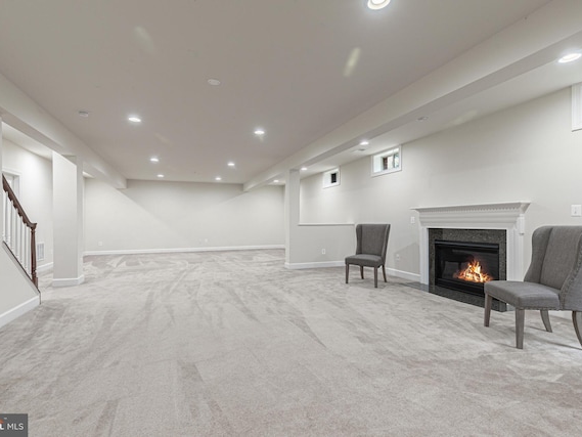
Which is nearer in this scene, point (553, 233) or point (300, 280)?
point (553, 233)

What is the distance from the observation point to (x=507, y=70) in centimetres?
239

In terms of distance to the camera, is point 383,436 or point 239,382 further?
point 239,382

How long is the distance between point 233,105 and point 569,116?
386cm

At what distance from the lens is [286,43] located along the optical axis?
8.13 feet

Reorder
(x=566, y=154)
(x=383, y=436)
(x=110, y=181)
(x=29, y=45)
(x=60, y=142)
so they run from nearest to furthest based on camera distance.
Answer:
(x=383, y=436) < (x=29, y=45) < (x=566, y=154) < (x=60, y=142) < (x=110, y=181)

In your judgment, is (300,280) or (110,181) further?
(110,181)

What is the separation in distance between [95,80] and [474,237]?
5244 millimetres

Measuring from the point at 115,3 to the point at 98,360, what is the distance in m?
2.56

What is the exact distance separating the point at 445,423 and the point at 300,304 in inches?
93.2

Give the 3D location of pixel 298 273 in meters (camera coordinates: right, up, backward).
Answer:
(0.14, -1.12, -6.09)

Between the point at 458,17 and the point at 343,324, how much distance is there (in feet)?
9.12

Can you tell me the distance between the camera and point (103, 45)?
2434 millimetres

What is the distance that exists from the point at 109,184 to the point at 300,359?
8.89m

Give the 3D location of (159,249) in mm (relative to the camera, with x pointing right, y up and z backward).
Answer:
(-4529, -1051, -10164)

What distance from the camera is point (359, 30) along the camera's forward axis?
2.32 metres

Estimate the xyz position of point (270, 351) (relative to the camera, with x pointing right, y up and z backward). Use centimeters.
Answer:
(-17, -109, -245)

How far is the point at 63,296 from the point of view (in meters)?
4.29

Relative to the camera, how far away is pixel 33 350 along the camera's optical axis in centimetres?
246

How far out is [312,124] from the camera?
14.9 ft

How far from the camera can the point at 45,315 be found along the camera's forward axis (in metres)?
3.39

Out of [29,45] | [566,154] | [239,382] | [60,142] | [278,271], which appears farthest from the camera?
[278,271]

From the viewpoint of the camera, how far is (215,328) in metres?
3.00
